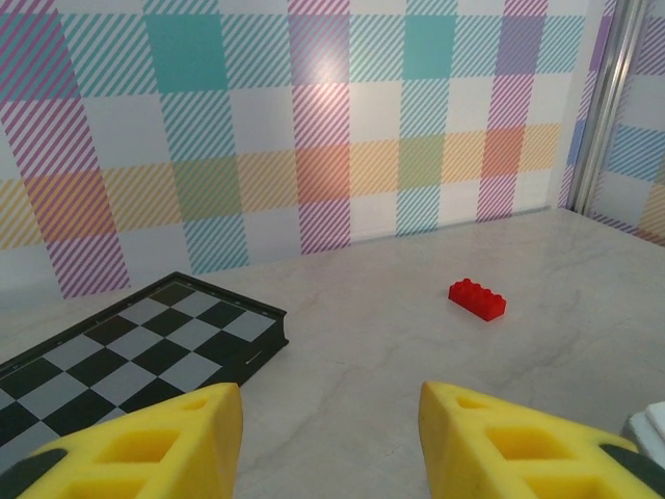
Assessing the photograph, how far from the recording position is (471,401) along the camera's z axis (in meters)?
0.08

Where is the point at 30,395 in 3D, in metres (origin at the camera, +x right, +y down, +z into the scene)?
(-0.252, 0.123, 0.343)

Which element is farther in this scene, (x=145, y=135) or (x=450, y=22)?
(x=450, y=22)

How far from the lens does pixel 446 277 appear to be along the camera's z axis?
587mm

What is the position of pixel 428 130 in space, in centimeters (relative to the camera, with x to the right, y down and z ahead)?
(16.9, -19.9, 67.4)

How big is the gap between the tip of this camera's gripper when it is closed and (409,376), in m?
0.34

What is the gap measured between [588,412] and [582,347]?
0.10 metres

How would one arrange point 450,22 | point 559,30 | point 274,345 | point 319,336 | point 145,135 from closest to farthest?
1. point 274,345
2. point 319,336
3. point 145,135
4. point 450,22
5. point 559,30

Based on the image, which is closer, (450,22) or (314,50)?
(314,50)

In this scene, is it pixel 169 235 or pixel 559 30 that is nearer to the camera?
pixel 169 235

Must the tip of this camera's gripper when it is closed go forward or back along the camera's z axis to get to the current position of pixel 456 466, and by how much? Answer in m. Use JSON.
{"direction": "back", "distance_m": 0.024}

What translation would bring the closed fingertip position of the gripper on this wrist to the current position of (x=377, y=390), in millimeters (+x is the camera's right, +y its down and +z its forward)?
(49, 100, 303)

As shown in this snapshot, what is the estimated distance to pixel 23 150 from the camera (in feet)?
1.59

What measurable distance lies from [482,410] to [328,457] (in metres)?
0.29

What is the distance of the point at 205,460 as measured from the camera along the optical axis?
0.223ft

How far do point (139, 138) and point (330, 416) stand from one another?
16.36 inches

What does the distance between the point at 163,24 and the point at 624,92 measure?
0.79 meters

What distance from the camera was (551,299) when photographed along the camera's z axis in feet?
1.74

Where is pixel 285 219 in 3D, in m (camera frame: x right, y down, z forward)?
(-0.065, -0.049, 0.644)

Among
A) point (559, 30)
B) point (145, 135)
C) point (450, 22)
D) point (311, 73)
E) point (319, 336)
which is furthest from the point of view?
point (559, 30)

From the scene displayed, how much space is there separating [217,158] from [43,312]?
0.31m

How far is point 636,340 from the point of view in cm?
45.2

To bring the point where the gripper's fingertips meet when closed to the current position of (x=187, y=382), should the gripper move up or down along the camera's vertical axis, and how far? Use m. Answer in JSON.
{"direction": "down", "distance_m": 0.080}

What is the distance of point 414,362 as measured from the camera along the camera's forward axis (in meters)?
0.43

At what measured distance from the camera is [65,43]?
0.46 m

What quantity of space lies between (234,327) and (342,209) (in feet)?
1.03

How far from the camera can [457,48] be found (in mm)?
637
